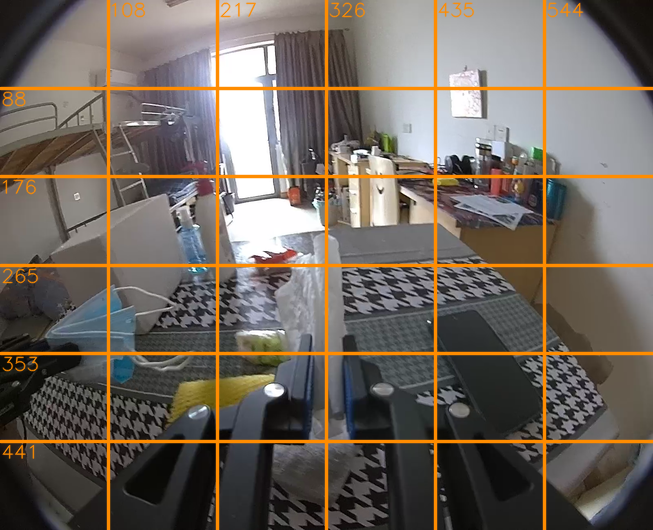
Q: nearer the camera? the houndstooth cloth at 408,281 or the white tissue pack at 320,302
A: the white tissue pack
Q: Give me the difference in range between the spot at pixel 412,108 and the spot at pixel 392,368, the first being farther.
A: around 4.6 ft
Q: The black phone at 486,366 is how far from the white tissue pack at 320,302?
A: around 0.7 ft
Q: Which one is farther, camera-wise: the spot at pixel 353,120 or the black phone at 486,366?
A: the spot at pixel 353,120
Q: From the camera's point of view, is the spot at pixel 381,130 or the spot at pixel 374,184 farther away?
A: the spot at pixel 381,130
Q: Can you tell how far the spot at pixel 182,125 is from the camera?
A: around 7.1 ft
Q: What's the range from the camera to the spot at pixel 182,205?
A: around 9.1 ft
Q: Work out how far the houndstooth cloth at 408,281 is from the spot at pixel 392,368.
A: around 0.5 ft
